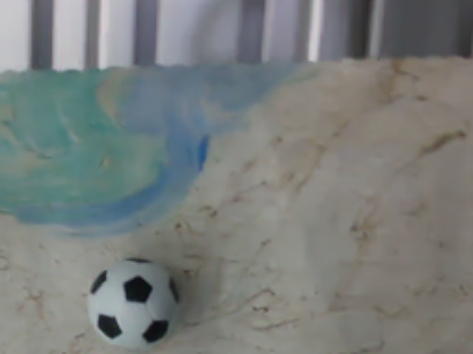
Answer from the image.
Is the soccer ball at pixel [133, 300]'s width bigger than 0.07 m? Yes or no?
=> No
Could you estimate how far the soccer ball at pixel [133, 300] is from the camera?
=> 0.300 m
